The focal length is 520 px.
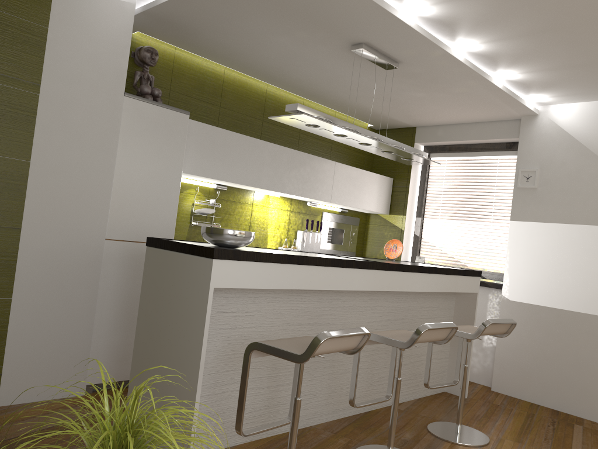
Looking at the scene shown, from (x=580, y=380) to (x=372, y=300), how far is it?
212 centimetres

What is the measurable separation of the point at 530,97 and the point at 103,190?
3751 mm

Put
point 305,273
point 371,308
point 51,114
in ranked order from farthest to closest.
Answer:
point 371,308 > point 51,114 > point 305,273

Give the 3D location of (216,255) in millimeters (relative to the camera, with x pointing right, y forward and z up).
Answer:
(-404, 2548, -151)

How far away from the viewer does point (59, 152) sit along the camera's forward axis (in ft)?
10.8

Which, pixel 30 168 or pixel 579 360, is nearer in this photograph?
pixel 30 168

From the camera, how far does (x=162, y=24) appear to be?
12.5ft

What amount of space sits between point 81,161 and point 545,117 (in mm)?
4079

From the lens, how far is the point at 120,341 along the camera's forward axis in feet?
12.1

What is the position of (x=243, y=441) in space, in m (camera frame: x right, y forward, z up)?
(-0.32, 3.04, -1.27)

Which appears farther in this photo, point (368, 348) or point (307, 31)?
point (368, 348)

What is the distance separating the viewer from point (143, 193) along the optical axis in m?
3.72

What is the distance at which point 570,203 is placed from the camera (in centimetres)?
465

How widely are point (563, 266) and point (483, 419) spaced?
1.59 meters

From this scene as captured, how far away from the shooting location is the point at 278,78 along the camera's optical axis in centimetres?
478

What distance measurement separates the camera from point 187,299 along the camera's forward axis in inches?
105

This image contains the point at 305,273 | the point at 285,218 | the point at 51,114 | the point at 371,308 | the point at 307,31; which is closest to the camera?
the point at 305,273

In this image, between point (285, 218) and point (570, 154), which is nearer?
point (570, 154)

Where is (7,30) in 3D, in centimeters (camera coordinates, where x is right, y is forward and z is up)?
(-170, 303, 114)

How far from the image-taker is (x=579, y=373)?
4466 mm

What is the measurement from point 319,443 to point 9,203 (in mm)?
2368

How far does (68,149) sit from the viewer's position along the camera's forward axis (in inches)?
131

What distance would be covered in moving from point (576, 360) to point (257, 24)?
3.83 m
